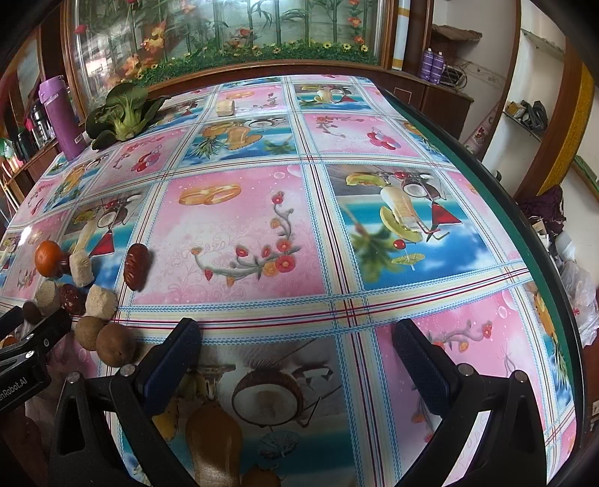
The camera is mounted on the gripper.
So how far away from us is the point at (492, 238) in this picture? approximately 15.0 cm
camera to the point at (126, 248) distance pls approximately 14.1 cm
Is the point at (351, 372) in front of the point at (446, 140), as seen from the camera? yes
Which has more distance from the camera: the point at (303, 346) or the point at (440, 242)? the point at (440, 242)
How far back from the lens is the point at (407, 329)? approximately 9.4 cm
